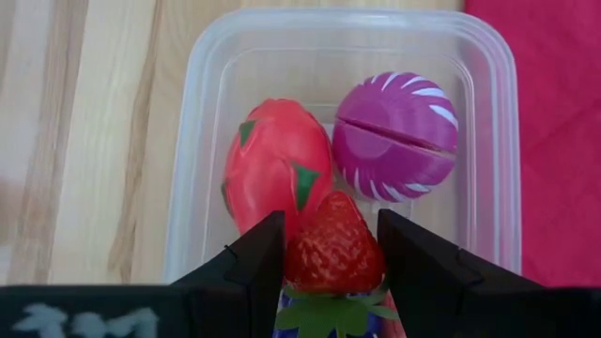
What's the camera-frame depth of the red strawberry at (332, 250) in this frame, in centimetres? ~8.7 centimetres
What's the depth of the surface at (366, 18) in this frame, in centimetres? ~15.9 centimetres
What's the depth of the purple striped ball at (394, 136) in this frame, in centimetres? ~11.7 centimetres
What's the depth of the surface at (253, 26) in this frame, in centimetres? ~12.1 centimetres
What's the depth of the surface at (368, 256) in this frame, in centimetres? ~8.8 centimetres
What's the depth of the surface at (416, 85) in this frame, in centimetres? ~11.8 centimetres
